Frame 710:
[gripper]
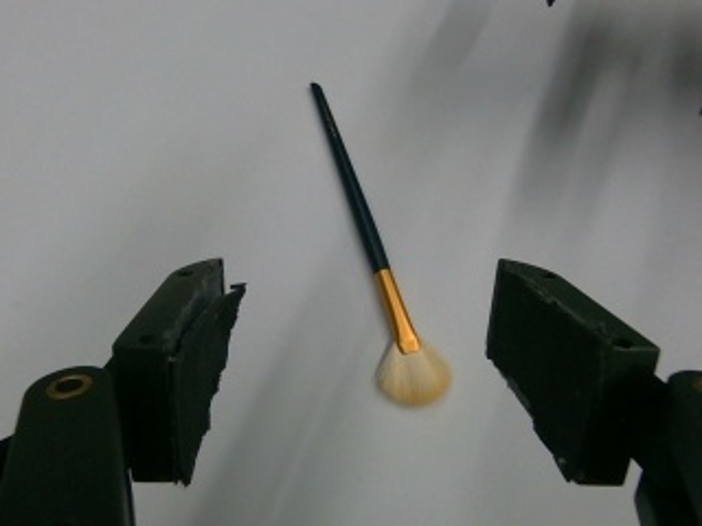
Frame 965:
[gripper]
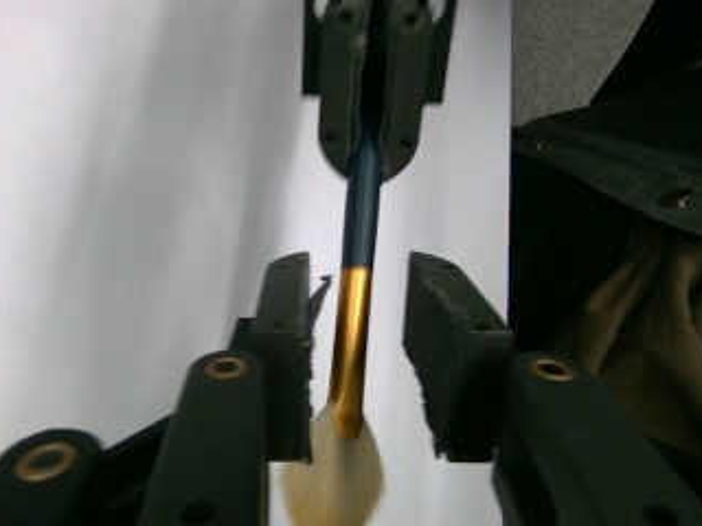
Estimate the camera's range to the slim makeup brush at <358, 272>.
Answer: 0.093 m
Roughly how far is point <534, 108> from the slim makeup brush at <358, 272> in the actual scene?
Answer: 0.954 m
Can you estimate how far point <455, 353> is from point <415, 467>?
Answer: 0.132 m
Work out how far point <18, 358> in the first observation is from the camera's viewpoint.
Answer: 0.167 m
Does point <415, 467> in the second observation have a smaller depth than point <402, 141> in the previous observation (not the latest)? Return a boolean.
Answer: true
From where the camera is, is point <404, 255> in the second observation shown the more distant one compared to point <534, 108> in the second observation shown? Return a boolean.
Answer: false
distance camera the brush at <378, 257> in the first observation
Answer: 0.200 m
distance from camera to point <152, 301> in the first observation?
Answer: 0.080 m
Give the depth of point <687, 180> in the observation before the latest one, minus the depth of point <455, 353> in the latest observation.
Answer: 0.171 m
